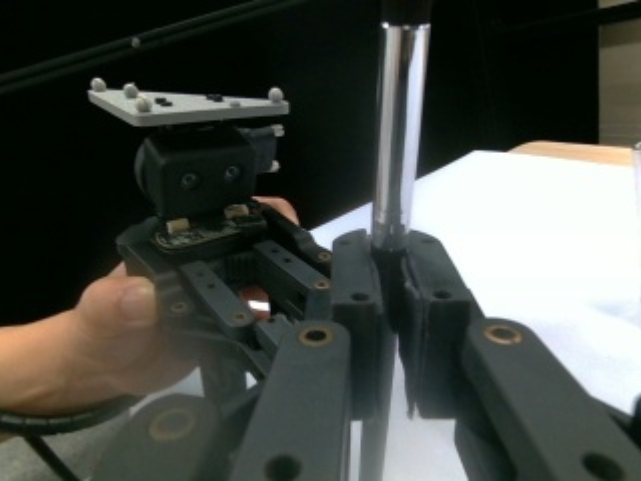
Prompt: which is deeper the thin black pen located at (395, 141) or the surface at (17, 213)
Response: The surface at (17, 213) is farther.

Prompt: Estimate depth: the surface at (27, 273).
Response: Around 104.9 centimetres.

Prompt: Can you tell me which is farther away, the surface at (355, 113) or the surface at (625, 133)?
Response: The surface at (625, 133) is further.

